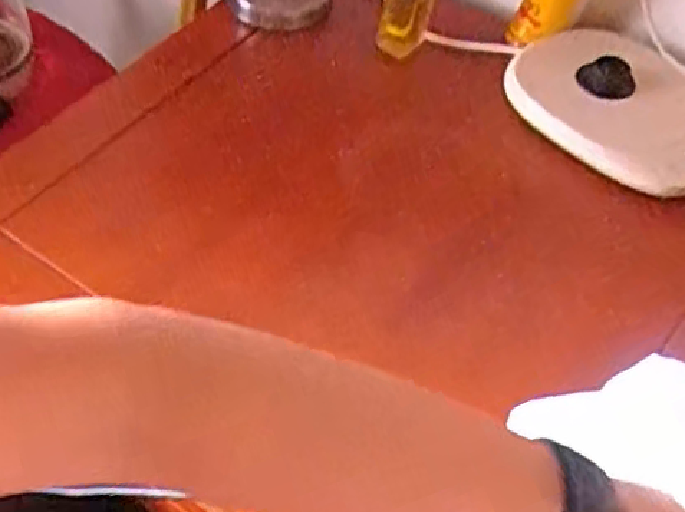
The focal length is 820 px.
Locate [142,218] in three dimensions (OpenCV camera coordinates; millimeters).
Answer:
(-208, -38, 836)

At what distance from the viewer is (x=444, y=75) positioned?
91.5 centimetres

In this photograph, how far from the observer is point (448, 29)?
962mm

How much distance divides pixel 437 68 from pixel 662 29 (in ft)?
0.749

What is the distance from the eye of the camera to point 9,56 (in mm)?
1047

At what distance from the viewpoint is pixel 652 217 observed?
32.89 inches

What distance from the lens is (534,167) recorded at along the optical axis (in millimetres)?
854

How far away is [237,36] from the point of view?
94.0 centimetres

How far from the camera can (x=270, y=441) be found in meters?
0.305

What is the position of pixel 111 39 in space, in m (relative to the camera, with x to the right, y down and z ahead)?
(-0.398, -0.361, 1.404)

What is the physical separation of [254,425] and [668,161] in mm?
659

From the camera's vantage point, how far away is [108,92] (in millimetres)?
837

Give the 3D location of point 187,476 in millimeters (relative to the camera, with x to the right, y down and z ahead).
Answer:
(-58, 83, 296)

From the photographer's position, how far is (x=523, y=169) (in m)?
0.853
